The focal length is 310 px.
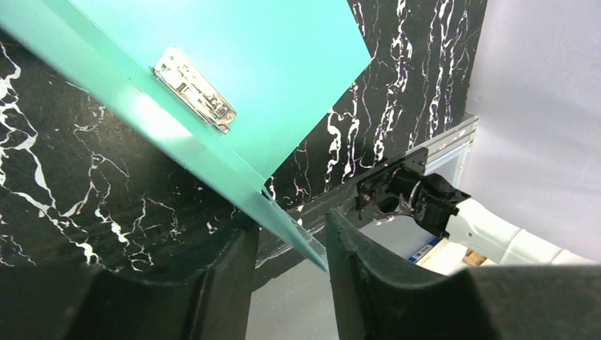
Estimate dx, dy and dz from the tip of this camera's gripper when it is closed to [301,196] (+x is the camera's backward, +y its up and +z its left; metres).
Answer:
(-0.328, -0.019, -0.013)

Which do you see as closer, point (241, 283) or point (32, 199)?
point (241, 283)

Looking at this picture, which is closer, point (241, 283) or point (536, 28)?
point (241, 283)

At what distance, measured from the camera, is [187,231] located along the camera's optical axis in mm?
381

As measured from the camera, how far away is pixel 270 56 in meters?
0.343

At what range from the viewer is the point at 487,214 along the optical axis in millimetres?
464

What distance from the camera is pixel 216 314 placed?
0.226ft

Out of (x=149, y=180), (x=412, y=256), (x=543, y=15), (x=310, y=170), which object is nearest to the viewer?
(x=149, y=180)

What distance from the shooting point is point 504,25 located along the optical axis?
599mm

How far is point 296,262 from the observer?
0.538 meters

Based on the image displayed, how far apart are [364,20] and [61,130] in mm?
372

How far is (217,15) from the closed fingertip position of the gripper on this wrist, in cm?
23.2

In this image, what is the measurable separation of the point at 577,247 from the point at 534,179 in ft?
0.535

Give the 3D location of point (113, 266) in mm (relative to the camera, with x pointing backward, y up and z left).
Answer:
(-342, -106, 205)

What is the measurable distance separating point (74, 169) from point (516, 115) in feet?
2.539

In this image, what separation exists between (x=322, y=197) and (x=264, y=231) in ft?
0.374

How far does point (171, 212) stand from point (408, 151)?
0.456 metres

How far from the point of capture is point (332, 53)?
1.293 feet

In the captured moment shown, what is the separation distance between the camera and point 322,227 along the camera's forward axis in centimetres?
54.0

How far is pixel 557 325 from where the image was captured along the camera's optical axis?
30 millimetres

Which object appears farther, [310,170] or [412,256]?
[412,256]

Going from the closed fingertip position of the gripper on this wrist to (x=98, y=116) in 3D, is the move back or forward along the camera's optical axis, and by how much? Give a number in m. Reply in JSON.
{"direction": "forward", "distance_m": 0.126}

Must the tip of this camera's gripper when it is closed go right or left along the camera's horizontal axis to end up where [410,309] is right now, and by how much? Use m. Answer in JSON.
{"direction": "right", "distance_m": 0.020}

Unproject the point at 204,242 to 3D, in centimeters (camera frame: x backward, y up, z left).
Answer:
(-9.4, -2.1, 2.8)

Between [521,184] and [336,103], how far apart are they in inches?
21.01

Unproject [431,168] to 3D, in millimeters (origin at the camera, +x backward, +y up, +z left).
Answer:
(-694, 11, -311)

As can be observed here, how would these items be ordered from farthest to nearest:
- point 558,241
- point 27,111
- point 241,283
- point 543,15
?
point 558,241 → point 543,15 → point 27,111 → point 241,283
